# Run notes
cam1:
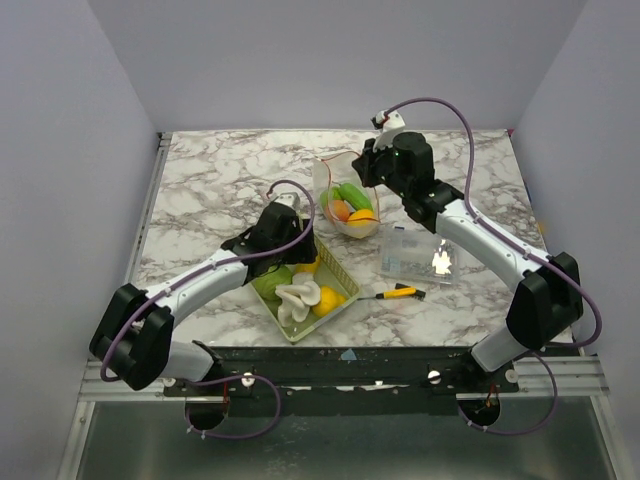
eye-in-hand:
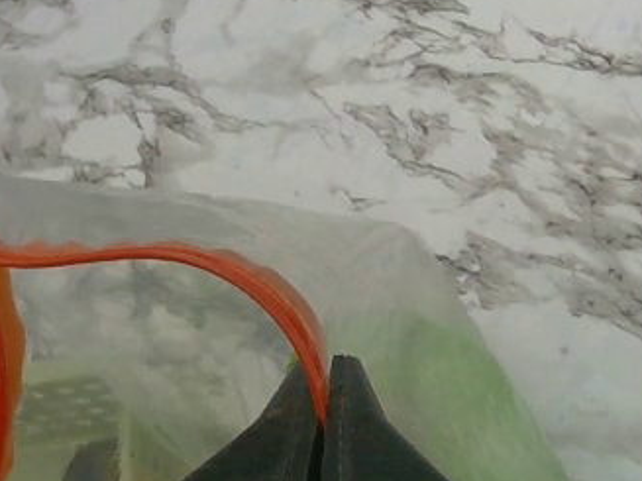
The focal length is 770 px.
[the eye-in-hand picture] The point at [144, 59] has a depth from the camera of 0.531 metres.
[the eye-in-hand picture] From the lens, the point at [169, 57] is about 0.527 metres away.
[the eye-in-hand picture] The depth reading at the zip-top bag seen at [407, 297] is 0.408 metres.
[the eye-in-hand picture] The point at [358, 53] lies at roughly 0.494 metres from the camera.
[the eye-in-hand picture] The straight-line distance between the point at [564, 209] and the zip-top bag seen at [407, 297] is 0.100 metres.
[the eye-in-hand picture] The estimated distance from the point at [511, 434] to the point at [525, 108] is 0.193 metres.
